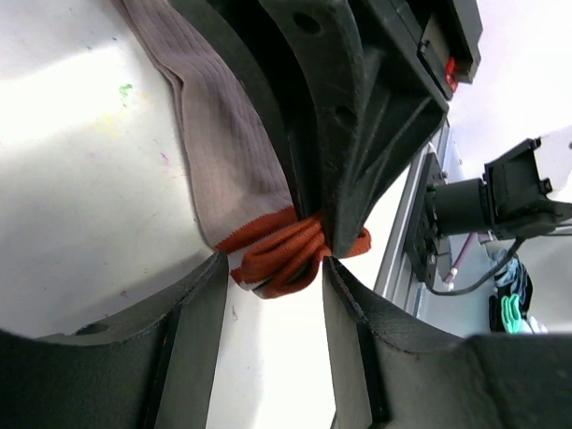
Question: What's the distance to the grey-brown sock at (220,132) from the camera position (m)?
Answer: 0.183

Question: What's farther from the viewpoint: point (337,178) or point (211,28)?
Answer: point (337,178)

Question: how far away is point (55,247) from the camera in this shot
Use m.
Answer: 0.116

